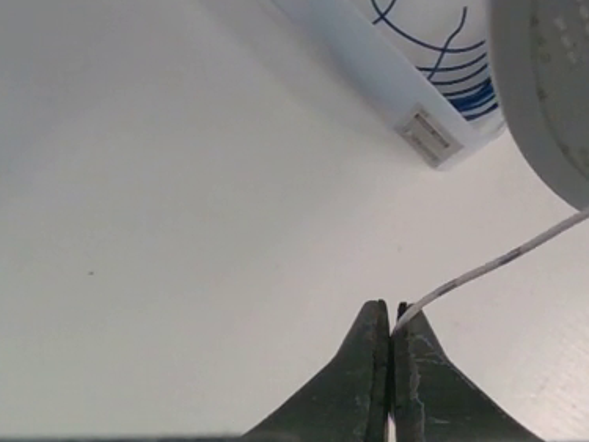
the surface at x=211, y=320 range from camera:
31.6 centimetres.
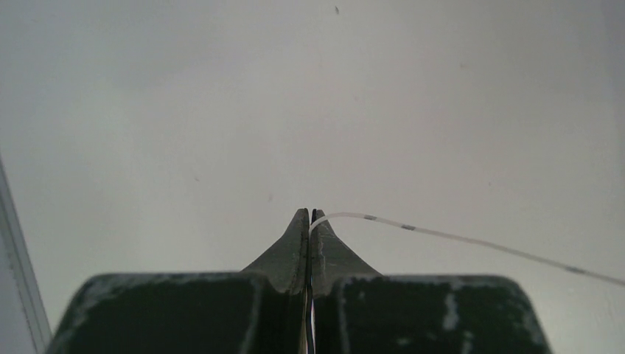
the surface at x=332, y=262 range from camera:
8.4 centimetres.
